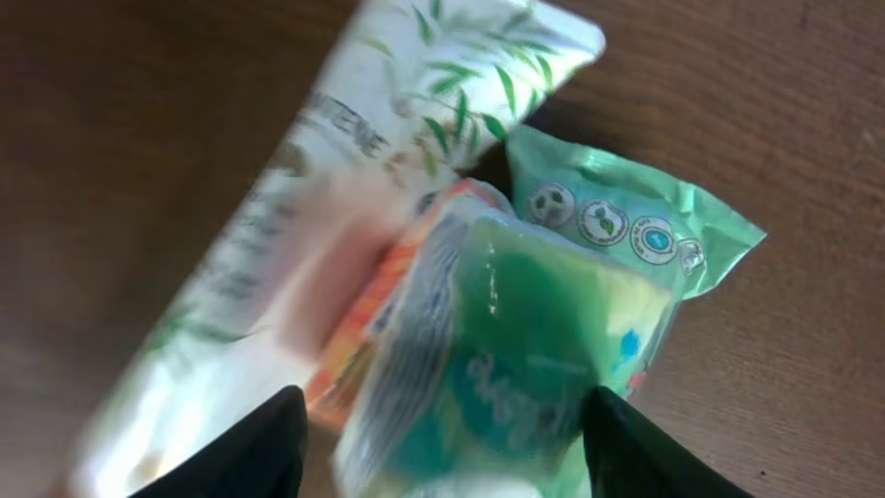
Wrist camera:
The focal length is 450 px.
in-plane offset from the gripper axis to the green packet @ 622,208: Right 5.1 cm and up 2.9 cm.
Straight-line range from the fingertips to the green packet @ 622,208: 7.5 cm.
